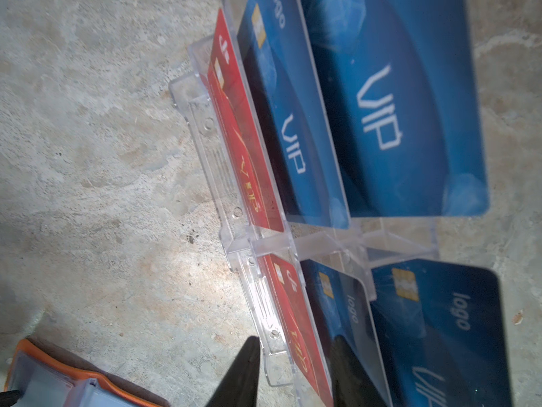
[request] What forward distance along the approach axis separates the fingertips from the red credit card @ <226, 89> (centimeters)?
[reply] 6.4 cm.
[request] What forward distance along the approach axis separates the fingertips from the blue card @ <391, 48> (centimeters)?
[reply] 1.0 cm.
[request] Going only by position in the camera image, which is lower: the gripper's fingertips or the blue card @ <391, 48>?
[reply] The gripper's fingertips.
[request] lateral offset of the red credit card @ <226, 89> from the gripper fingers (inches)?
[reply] Left by 1.2 in.
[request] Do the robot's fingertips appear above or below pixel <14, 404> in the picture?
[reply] Above.
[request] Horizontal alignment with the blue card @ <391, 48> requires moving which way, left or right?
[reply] Right.
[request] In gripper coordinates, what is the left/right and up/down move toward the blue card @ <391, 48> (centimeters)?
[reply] Right by 2.8 cm and up by 9.8 cm.
